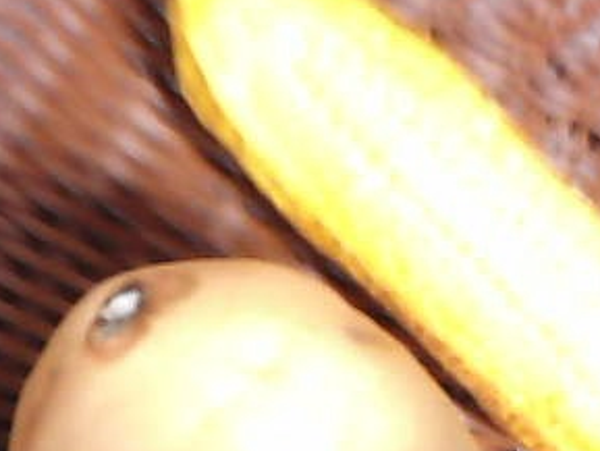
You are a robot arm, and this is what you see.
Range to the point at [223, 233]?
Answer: About 19 centimeters from the camera.
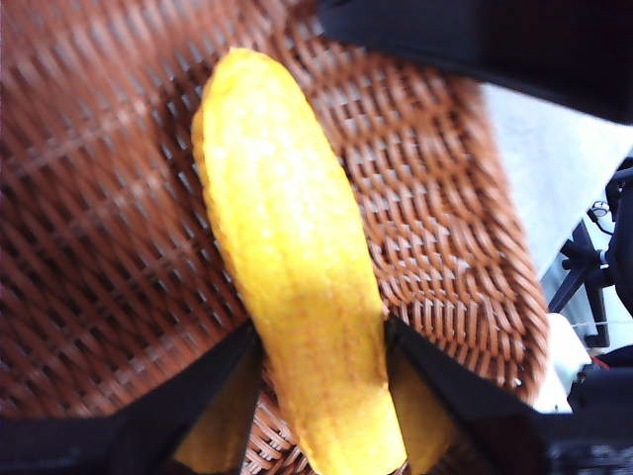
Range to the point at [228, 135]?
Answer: About 11 centimeters from the camera.
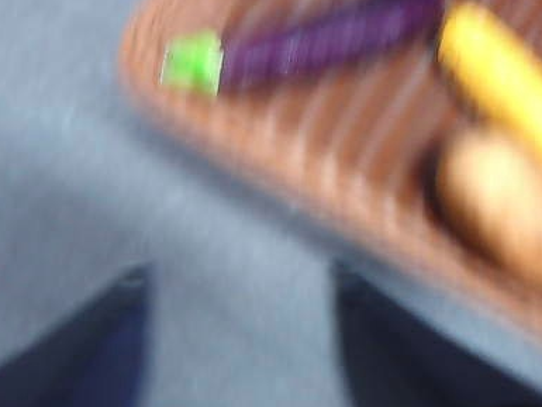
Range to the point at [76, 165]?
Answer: About 59 centimeters from the camera.
